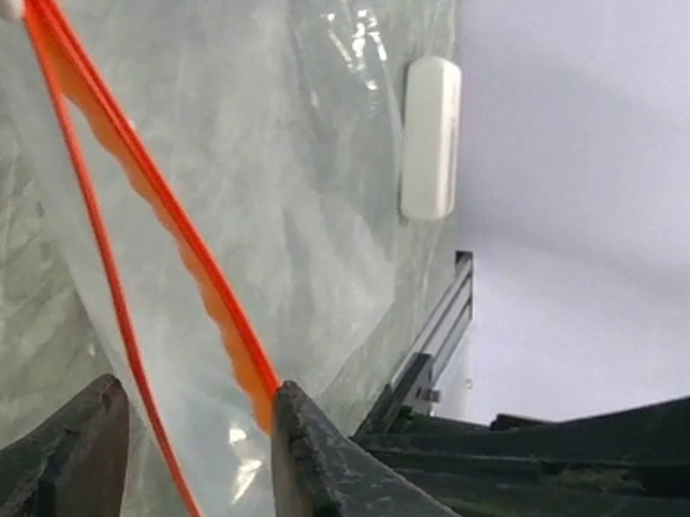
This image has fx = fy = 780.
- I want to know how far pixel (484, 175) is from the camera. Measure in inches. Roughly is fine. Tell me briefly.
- Looking through the camera, pixel (484, 175) is about 30 inches away.
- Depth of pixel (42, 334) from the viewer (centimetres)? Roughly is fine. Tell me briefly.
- The range from the camera to pixel (42, 334) is 20 centimetres.
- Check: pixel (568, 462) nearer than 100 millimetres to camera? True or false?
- false
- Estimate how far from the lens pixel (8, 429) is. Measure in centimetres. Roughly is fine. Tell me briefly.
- Along the camera's viewing axis, pixel (8, 429) is 19 centimetres out.
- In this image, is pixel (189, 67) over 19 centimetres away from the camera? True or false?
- true
